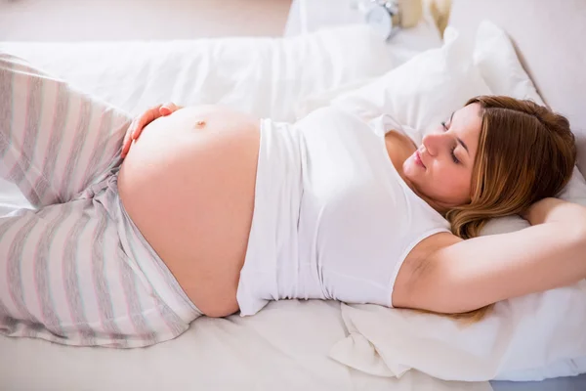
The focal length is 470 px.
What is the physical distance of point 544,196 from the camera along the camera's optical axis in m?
1.04

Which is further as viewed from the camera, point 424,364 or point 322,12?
point 322,12

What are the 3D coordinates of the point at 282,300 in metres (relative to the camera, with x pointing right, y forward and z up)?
(-0.02, 1.04, -0.23)

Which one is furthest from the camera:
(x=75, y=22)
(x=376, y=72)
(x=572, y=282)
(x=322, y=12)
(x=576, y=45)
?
(x=75, y=22)

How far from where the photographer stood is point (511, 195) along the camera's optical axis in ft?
3.37

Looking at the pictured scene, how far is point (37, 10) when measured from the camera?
7.95ft

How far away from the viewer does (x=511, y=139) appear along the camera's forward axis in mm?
1005

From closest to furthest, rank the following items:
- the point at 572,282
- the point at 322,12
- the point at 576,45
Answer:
the point at 572,282
the point at 576,45
the point at 322,12

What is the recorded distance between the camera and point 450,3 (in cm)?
189

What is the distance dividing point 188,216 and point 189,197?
0.13 feet

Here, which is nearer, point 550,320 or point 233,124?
point 550,320

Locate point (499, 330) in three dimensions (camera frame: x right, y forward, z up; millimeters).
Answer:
(403, 918, -264)

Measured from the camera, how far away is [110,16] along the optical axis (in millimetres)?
2473

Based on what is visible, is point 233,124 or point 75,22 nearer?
point 233,124

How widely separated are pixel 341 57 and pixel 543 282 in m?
0.94

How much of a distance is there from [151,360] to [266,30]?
197cm

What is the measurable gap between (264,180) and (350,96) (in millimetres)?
476

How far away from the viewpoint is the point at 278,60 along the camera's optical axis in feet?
4.94

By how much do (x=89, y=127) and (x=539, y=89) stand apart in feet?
3.58

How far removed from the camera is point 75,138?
1.01 metres

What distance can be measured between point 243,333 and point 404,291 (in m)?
0.34

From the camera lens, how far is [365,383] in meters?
0.91

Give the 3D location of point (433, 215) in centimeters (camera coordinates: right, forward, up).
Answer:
(30, 102, -4)
